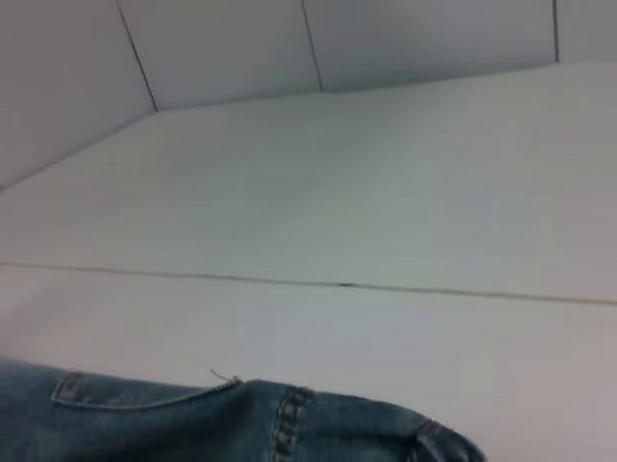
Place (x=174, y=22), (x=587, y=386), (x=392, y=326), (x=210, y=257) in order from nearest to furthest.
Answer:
(x=587, y=386), (x=392, y=326), (x=210, y=257), (x=174, y=22)

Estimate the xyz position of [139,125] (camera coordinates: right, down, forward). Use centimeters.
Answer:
(-34.5, -21.0, 115.3)

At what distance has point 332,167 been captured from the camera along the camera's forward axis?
679 millimetres

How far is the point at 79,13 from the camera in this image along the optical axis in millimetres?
1031

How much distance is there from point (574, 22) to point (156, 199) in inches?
23.73

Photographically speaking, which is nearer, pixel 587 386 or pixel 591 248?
pixel 587 386

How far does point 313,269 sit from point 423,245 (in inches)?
3.49

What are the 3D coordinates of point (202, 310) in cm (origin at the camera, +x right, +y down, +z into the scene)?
(-8.6, 6.0, 45.0)

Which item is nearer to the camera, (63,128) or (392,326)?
(392,326)

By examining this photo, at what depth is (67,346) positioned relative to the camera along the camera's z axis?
45.2cm

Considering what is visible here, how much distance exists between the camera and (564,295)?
0.36m

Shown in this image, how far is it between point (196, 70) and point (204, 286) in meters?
0.71

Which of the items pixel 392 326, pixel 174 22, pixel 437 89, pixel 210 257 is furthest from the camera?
pixel 174 22

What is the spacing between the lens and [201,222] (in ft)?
2.03

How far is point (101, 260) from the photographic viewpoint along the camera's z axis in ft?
1.94

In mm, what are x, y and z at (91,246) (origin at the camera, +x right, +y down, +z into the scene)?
(-242, 16, 635)

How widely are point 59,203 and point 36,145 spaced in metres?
0.23

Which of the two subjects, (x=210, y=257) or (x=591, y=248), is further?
(x=210, y=257)

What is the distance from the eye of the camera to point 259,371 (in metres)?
0.36

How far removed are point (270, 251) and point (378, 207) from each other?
0.364 feet

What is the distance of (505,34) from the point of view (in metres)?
0.84

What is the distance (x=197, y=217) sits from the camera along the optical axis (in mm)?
636

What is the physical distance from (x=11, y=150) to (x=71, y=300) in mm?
531
